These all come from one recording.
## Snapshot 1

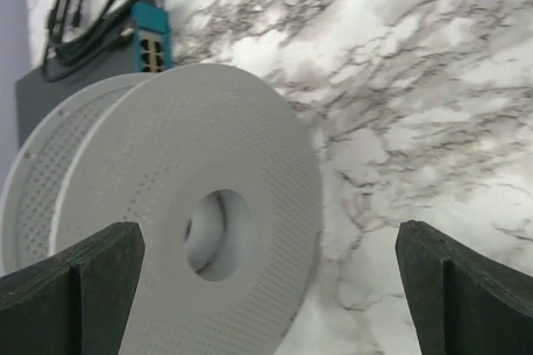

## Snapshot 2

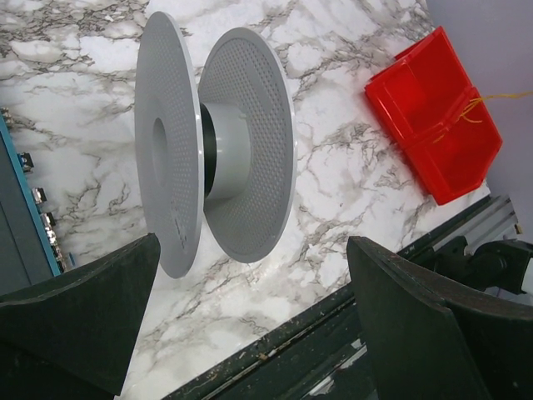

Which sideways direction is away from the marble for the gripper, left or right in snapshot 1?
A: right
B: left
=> B
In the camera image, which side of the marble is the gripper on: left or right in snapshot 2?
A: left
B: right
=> B
